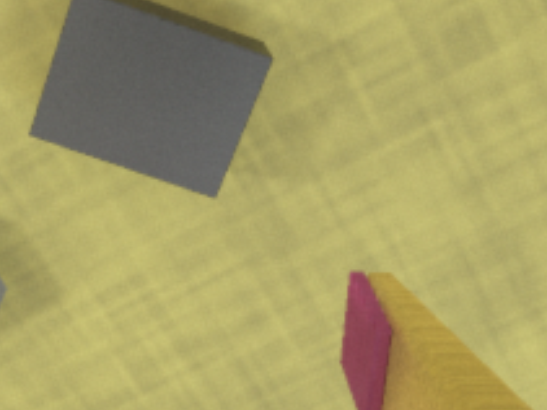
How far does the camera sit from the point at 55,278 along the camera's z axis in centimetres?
23.0

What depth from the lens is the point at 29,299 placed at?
231 millimetres

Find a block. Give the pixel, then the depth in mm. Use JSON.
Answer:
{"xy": [149, 89], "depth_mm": 187}

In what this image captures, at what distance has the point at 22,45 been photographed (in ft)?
0.659

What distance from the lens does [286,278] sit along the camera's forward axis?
239 millimetres
